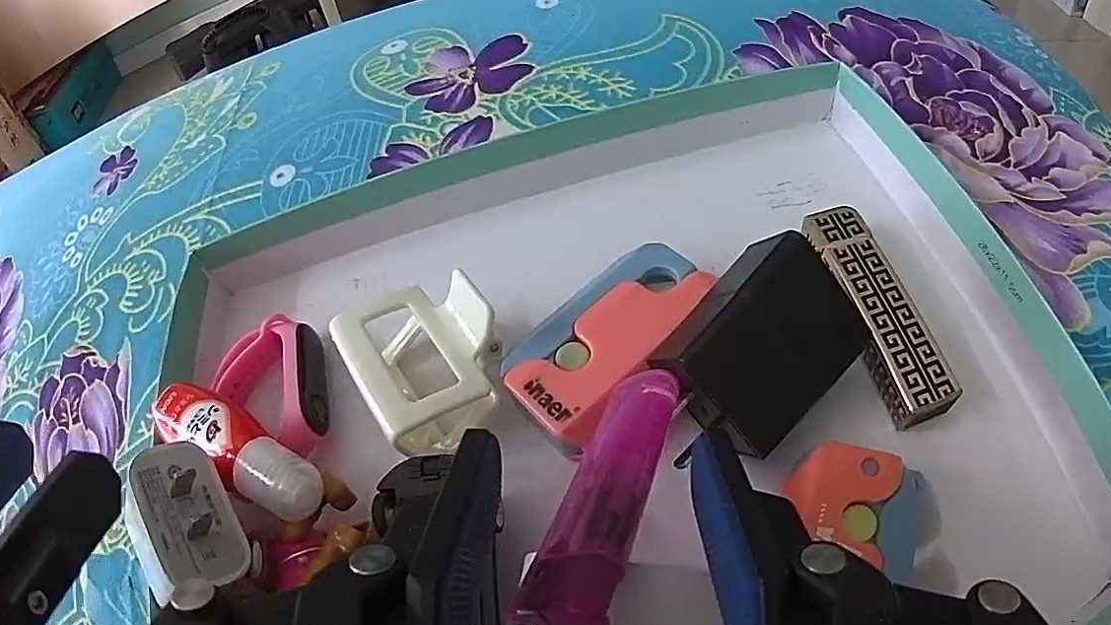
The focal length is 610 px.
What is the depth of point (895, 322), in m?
0.173
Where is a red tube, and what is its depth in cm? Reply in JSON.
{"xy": [220, 431], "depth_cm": 15.2}
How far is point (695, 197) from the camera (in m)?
0.233
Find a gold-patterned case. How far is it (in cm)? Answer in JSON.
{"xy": [884, 332], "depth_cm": 17.2}
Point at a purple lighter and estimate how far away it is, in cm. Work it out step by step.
Pixel: (604, 501)
Edges: (565, 494), (641, 518)
Size in pixels = √((641 − 565)² + (518 − 494)²) = 80 px
Real size ≈ 1.6 cm
Distance = focal length × real size ÷ size in pixels = 610 × 1.6 ÷ 80 = 12.2 cm
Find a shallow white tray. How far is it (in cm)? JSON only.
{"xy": [516, 171], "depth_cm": 23.5}
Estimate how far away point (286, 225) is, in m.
0.223
